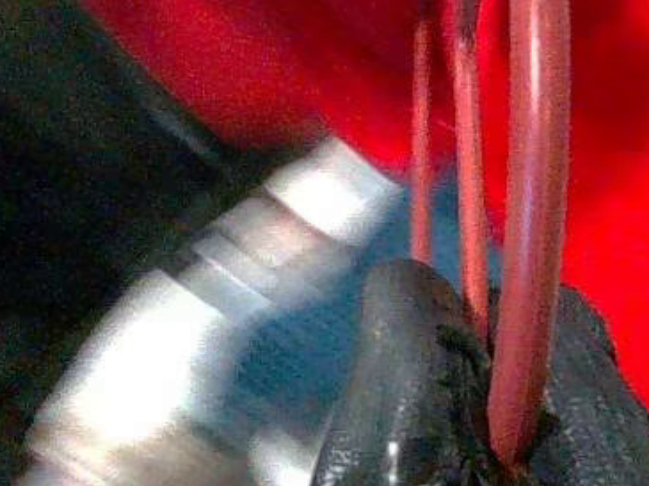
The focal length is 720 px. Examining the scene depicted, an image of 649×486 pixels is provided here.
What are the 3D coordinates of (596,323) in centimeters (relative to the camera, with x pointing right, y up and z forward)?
(3.0, -0.9, 7.5)

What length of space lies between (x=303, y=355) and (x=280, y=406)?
3.3cm

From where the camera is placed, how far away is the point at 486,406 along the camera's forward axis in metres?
0.065

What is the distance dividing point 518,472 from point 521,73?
0.034m

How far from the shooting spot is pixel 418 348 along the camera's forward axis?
68 mm

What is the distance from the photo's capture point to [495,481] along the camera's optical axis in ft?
0.198

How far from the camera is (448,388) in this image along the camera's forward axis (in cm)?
6.4

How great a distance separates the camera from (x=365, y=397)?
0.065 m

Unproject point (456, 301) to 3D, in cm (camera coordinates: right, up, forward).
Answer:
(1.5, -0.7, 8.2)

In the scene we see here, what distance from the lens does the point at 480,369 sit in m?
0.069

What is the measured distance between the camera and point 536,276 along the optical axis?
0.191 feet

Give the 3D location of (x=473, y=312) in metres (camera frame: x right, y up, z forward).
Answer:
(0.019, -0.009, 0.092)

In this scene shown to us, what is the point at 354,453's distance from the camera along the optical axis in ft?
0.201

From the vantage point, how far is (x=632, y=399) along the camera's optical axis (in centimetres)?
6.5
